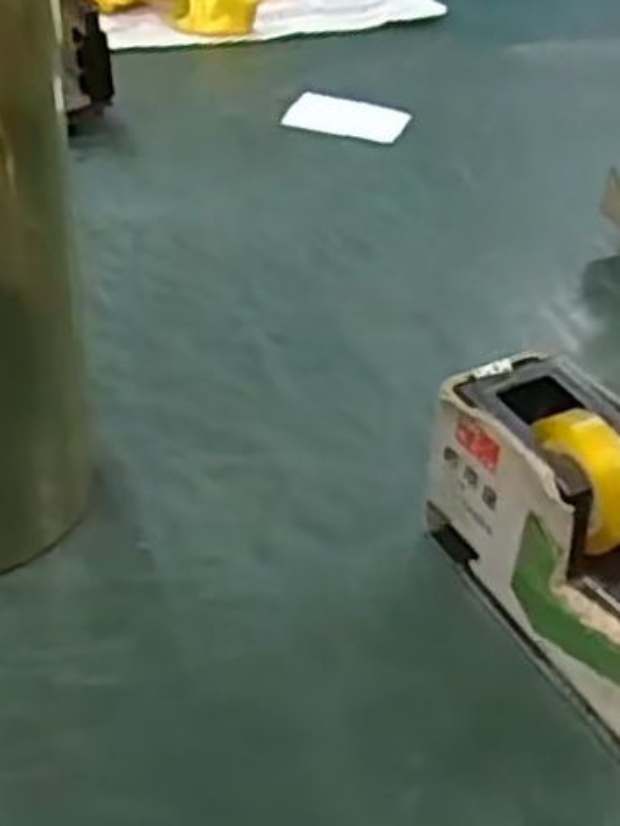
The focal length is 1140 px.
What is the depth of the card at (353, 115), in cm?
77.5
